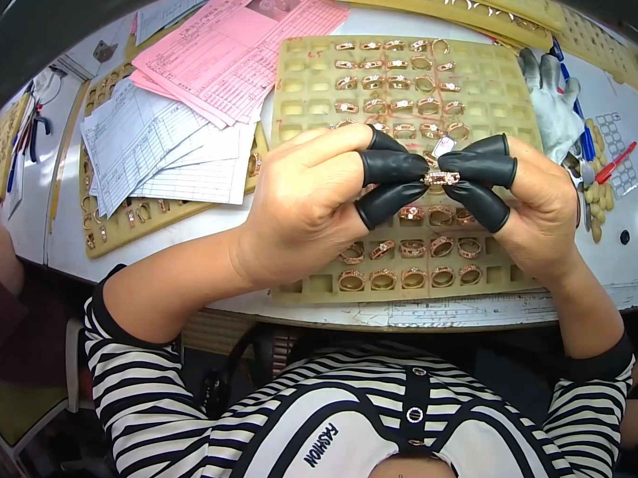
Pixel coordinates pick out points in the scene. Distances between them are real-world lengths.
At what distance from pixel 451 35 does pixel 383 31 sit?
0.267 ft

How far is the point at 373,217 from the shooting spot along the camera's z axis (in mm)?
154

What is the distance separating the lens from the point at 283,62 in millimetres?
244

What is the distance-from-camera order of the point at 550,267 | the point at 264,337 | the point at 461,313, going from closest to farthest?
the point at 550,267 < the point at 461,313 < the point at 264,337

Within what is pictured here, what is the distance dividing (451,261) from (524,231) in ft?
0.277

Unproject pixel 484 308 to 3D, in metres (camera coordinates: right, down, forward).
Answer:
(0.149, 0.066, 0.227)

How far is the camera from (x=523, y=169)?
0.121 metres

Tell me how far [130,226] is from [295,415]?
0.244 meters

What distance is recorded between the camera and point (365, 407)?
20.4cm

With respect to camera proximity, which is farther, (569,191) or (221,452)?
(221,452)

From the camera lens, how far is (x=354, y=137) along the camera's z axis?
0.136m

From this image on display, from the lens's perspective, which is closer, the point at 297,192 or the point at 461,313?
the point at 297,192

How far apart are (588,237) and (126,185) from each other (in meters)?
0.494

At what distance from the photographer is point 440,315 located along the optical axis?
23.2cm

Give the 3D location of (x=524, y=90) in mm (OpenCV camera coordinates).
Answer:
(205, -151, 208)

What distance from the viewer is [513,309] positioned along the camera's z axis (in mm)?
222

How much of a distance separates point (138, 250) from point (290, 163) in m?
0.228

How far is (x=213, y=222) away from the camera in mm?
261

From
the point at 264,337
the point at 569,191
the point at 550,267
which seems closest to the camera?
the point at 569,191

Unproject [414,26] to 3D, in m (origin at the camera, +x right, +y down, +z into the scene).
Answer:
(0.104, -0.246, 0.252)

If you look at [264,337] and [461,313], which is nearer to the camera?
[461,313]

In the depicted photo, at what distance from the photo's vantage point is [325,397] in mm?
207

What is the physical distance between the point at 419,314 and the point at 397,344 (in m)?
0.199
